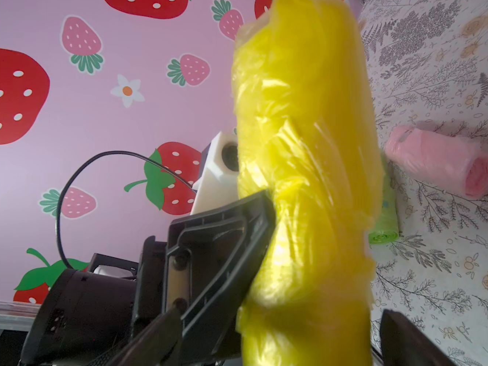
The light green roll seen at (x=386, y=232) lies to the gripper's right.
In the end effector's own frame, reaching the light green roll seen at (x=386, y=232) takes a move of 15 cm to the right, 12 cm down and 23 cm forward.
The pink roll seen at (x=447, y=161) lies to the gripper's right.
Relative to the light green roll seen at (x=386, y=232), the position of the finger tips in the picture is lower.
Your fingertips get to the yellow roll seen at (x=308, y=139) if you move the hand 1 cm to the right, 7 cm up and 1 cm forward.
